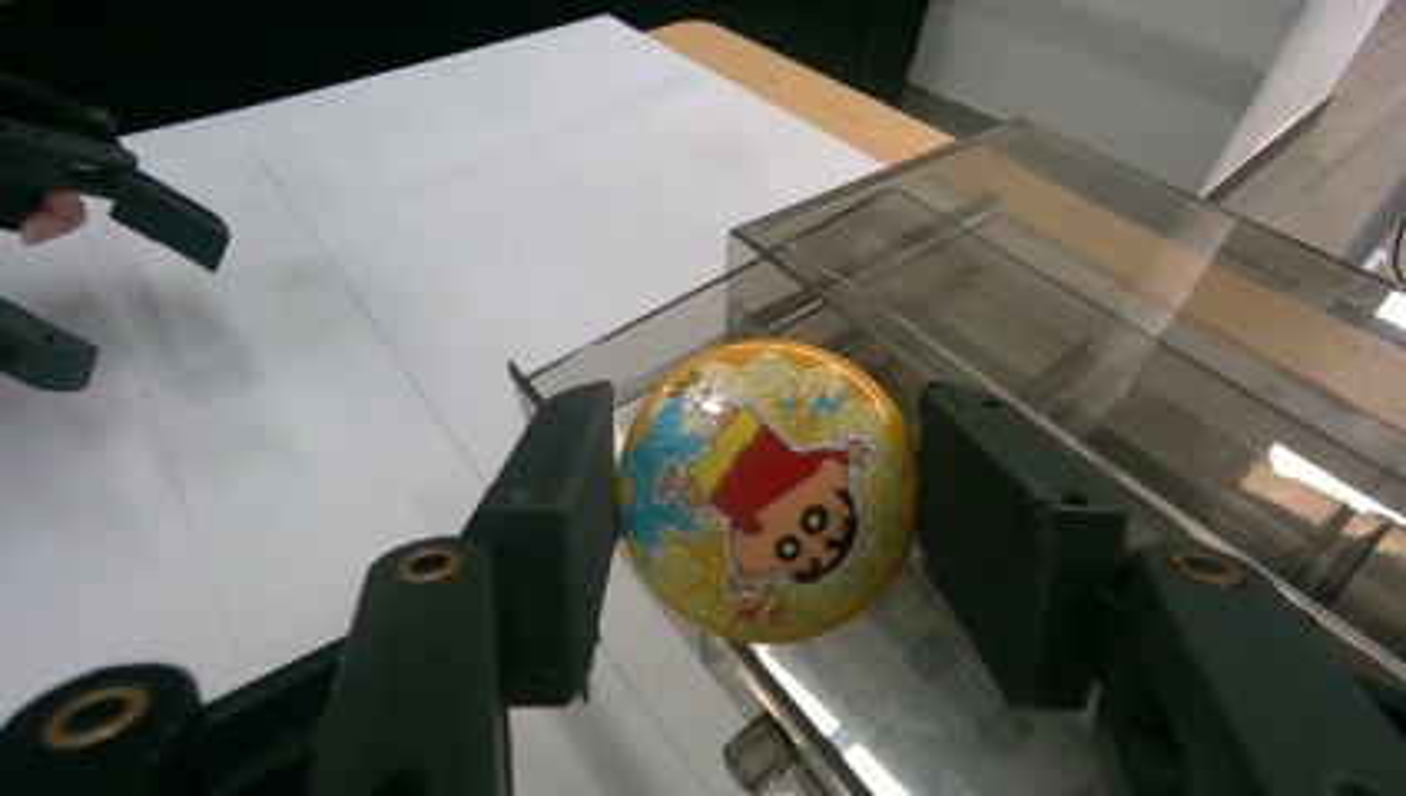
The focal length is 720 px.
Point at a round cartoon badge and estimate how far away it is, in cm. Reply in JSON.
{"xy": [767, 472], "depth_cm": 8.6}
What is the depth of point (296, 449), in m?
0.28
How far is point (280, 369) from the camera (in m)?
0.31
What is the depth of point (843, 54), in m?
1.44
